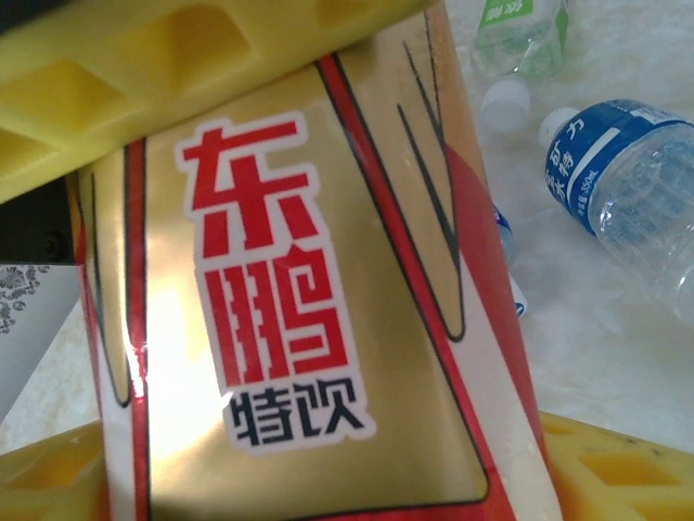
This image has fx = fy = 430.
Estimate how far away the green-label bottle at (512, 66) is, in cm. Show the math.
Actual size ≈ 6.3 cm
Edges: (473, 66), (561, 66)
Size in the image = 561 − 473 = 88 px
Depth = focal length × actual size / size in the image = 430 × 6.3 / 88 = 30.8 cm
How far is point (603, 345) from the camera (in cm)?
22.1
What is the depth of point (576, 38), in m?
0.331
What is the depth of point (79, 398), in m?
0.467
